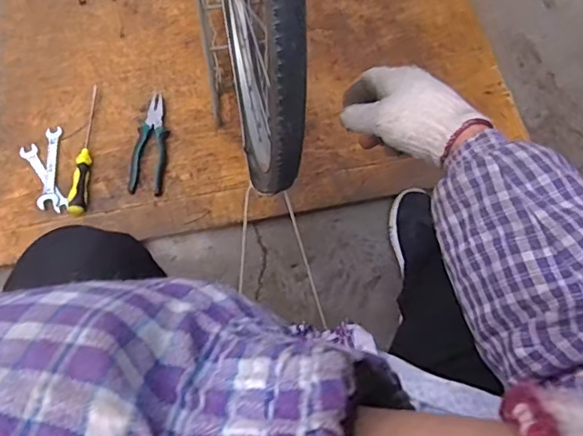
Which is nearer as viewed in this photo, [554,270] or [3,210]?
[554,270]

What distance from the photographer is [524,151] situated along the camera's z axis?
412mm

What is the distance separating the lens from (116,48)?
990mm

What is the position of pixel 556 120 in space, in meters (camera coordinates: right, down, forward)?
(0.518, -0.202, 1.079)

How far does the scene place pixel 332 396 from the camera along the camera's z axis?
0.08 meters

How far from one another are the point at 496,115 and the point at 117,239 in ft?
2.60

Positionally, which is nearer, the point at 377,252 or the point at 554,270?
the point at 554,270

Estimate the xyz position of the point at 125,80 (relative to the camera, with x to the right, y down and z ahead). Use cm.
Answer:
(-32.3, -27.0, 97.8)

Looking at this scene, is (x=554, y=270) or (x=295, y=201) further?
(x=295, y=201)

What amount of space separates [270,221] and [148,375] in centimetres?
85.4

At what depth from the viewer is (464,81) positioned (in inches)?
40.73

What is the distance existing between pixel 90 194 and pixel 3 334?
2.858 ft

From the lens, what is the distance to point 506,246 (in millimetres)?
397

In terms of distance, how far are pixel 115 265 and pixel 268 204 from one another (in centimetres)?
45.0

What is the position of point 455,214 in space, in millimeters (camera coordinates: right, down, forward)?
(127, -7, 434)

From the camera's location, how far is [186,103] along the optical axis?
0.97 meters

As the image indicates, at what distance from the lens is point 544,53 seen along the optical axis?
1.11m

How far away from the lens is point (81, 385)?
8.1 centimetres

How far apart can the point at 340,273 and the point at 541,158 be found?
57.1cm

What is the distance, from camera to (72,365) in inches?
3.31
